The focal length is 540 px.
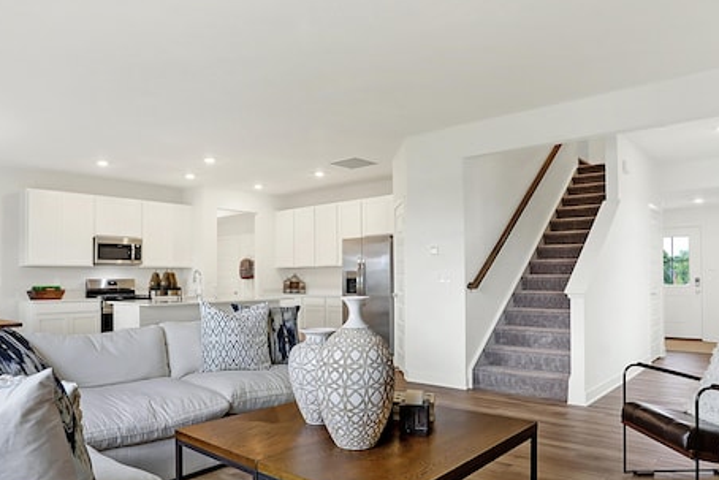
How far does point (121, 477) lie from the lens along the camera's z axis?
1.67 meters

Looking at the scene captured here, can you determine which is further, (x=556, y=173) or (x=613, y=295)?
(x=556, y=173)

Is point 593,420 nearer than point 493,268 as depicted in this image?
Yes

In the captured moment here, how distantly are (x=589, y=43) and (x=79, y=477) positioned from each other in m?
3.44

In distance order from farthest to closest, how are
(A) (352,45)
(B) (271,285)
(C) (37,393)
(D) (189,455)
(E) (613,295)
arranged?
(B) (271,285)
(E) (613,295)
(A) (352,45)
(D) (189,455)
(C) (37,393)

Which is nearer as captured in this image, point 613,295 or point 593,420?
point 593,420

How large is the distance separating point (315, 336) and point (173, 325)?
5.57 ft

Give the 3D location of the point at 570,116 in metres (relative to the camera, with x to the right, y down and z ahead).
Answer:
(1.68, -0.97, 4.40)

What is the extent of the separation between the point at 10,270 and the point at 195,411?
5.04m

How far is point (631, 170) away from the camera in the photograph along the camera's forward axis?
5953 millimetres

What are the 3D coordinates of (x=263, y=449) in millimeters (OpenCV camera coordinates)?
(-357, 777, 1932)

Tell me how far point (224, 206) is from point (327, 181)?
1664 millimetres

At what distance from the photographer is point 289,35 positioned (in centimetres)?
318

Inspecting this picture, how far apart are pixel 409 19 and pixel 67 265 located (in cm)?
561

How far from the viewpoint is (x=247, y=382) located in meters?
3.13

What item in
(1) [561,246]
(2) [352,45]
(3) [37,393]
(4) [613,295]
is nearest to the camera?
(3) [37,393]

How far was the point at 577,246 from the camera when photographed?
249 inches

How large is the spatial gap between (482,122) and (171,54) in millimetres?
2738

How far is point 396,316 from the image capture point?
640 centimetres

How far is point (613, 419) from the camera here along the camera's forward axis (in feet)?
13.3

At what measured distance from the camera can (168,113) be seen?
4537 mm

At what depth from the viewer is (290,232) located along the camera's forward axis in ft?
27.6

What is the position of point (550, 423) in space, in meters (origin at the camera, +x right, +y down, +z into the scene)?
(1.41, 1.36, 3.92)
